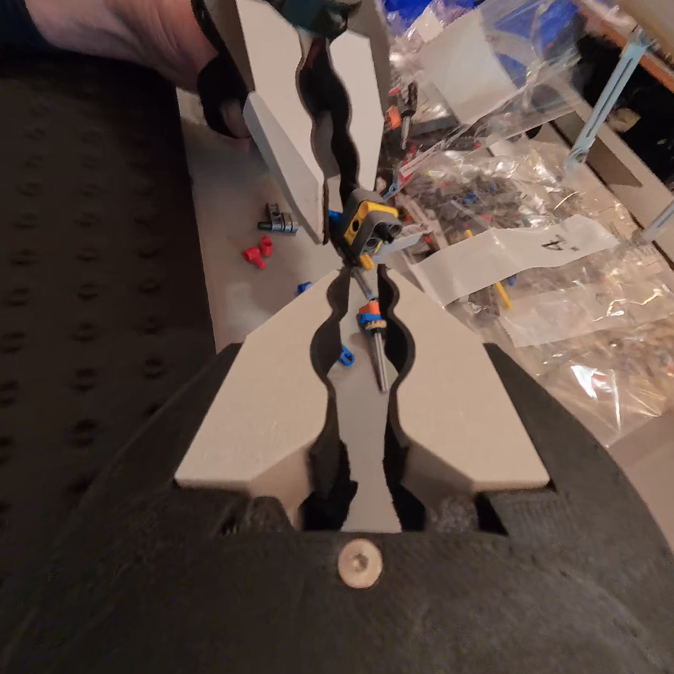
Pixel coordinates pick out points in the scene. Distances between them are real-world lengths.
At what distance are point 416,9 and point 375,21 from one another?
16.85 inches

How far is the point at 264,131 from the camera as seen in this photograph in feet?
0.49

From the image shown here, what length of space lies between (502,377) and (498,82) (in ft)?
0.83

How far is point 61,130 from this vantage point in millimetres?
214

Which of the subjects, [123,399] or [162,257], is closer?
[123,399]

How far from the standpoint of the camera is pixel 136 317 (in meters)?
0.18

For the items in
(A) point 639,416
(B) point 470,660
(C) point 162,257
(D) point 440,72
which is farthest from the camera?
(D) point 440,72

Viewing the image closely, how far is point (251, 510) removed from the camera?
6.3cm

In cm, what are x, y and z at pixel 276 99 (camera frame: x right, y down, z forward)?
(-2.4, -9.9, 14.7)

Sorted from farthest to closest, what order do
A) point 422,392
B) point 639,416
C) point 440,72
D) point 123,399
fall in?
point 440,72 > point 639,416 > point 123,399 > point 422,392

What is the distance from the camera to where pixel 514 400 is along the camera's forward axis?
7.8cm

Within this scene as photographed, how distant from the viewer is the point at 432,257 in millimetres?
265

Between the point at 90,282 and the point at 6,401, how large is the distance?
0.06 m

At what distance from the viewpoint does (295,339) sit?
97 millimetres

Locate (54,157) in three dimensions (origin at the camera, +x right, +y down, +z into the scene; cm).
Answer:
(-15.1, -9.9, 20.5)

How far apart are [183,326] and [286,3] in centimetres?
15.5

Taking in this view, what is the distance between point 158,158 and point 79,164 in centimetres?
4.0

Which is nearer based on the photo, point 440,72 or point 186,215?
point 186,215

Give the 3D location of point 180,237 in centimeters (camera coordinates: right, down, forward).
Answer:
(-8.5, -5.7, 20.7)

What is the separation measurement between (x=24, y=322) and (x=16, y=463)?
0.06 m

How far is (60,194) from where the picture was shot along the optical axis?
0.20m

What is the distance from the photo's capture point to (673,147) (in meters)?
1.53

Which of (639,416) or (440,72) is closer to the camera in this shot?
(639,416)
